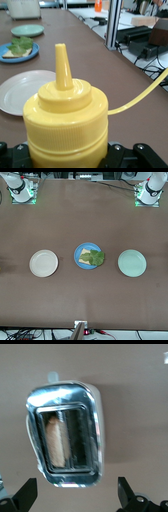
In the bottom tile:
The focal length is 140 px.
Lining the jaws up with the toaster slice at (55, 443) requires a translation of 55 mm left and 21 mm up.
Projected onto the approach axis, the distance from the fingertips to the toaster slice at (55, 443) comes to 126 mm.
